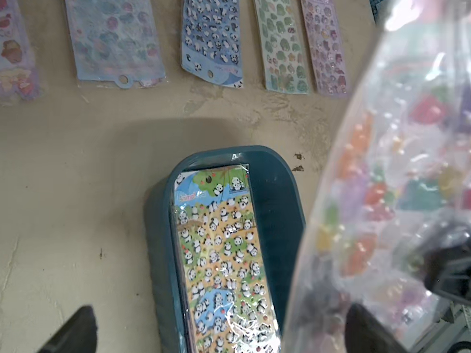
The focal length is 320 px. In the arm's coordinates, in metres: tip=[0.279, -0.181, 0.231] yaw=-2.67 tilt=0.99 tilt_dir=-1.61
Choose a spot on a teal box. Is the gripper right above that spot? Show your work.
Teal box: at (161, 214)
Where the gripper would land: (61, 283)
Offset right in the picture ≈ 0.061 m
Offset up in the picture ≈ 0.051 m
Picture right, in the arm's axes = (cos(yaw), sin(yaw)) = (cos(-2.67), sin(-2.67)) = (-0.891, -0.454)
Picture up, in the arm's axes = (-sin(yaw), cos(yaw)) = (0.454, -0.891)
Move = offset right * picture right + offset up * picture up = 0.061 * (-0.891, -0.454) + 0.051 * (0.454, -0.891) = (-0.031, -0.073) m
Target = tip + move = (0.279, -0.181) + (-0.031, -0.073) = (0.248, -0.254) m
Length of the move = sqrt((-0.031)^2 + (-0.073)^2) = 0.079 m
Lined up (within 0.02 m)? 0.079 >= 0.02, so no
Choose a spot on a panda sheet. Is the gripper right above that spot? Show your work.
Panda sheet: at (222, 253)
Where the gripper would land: (61, 283)
Offset right in the picture ≈ 0.144 m
Offset up in the picture ≈ 0.022 m
Picture right, in the arm's axes = (cos(yaw), sin(yaw)) = (cos(-2.67), sin(-2.67)) = (-0.891, -0.454)
Picture up, in the arm's axes = (-sin(yaw), cos(yaw)) = (0.454, -0.891)
Move = offset right * picture right + offset up * picture up = 0.144 * (-0.891, -0.454) + 0.022 * (0.454, -0.891) = (-0.118, -0.085) m
Target = tip + move = (0.279, -0.181) + (-0.118, -0.085) = (0.161, -0.266) m
Length of the move = sqrt((-0.118)^2 + (-0.085)^2) = 0.145 m
Lined up (within 0.02 m)? 0.145 >= 0.02, so no
